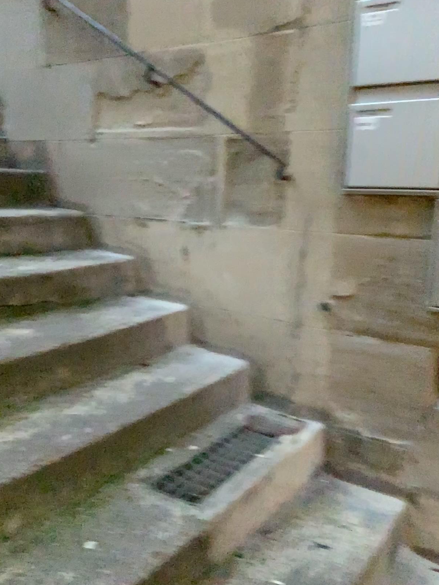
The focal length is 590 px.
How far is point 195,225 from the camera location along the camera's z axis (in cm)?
225

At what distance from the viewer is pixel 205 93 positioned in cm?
214

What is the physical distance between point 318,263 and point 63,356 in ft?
2.89

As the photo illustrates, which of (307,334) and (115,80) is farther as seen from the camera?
(115,80)

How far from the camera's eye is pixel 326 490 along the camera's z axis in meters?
1.91

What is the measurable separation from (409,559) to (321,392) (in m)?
0.56

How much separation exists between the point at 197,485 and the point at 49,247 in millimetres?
1240

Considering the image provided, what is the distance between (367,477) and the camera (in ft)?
6.36

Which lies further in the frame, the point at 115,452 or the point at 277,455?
the point at 277,455

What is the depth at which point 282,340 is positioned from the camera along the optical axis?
6.78 ft

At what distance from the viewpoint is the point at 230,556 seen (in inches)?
59.1

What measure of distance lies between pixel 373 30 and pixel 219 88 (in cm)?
59

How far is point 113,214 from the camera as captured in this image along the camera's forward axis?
2487 mm

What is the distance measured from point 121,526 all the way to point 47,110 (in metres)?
2.00

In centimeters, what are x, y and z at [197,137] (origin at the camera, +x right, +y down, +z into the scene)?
(-8, -58, 218)

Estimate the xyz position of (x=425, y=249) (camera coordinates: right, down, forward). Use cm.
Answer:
(61, -13, 174)

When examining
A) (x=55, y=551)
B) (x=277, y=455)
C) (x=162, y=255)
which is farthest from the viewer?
(x=162, y=255)

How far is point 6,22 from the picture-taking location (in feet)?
9.38

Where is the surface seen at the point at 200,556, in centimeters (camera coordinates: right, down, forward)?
(-5, 64, 143)

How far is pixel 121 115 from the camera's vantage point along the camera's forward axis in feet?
7.83

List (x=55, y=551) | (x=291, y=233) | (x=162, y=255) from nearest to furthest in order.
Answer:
(x=55, y=551), (x=291, y=233), (x=162, y=255)

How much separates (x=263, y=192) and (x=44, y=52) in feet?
4.42

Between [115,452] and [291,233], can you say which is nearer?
[115,452]
